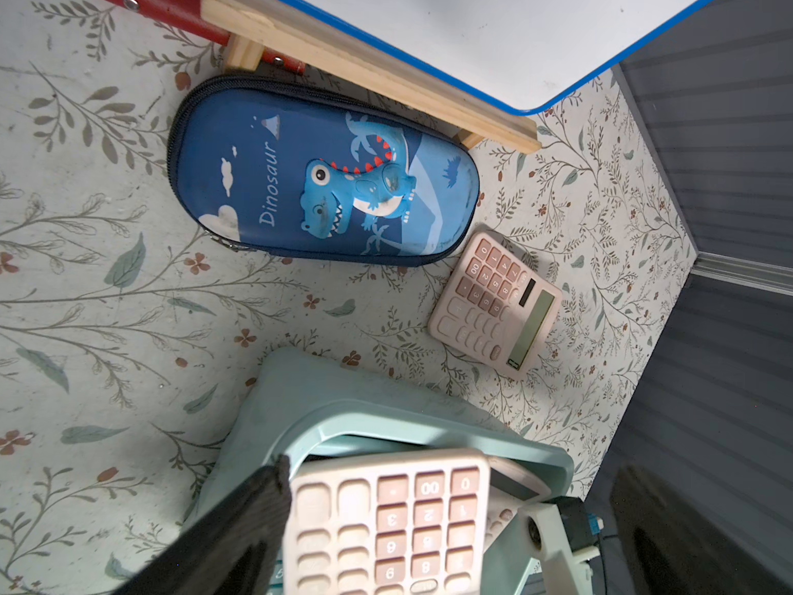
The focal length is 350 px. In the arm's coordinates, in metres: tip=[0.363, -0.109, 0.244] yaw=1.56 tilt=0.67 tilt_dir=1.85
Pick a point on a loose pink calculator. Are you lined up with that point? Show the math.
Loose pink calculator: pixel (495, 304)
Spot straight below the gripper: (270, 284)
Offset right in the image ≈ 0.221 m
Offset up in the image ≈ -0.057 m
Image right, in the arm's axes = (cos(yaw), sin(yaw)) = (cos(1.56), sin(1.56)) = (0.011, 1.000)
Image up, in the arm's axes = (-sin(yaw), cos(yaw)) = (-1.000, 0.011)
Move = offset right × image right + offset up × image up = 0.221 × (0.011, 1.000) + (-0.057) × (-1.000, 0.011) = (0.059, 0.220) m
Goal = tip + move = (0.363, -0.109) + (0.059, 0.220) = (0.422, 0.111) m
Length of the move = √(0.059² + 0.220²) = 0.228 m
Lined up (within 0.02 m)? 0.228 ≥ 0.02, so no
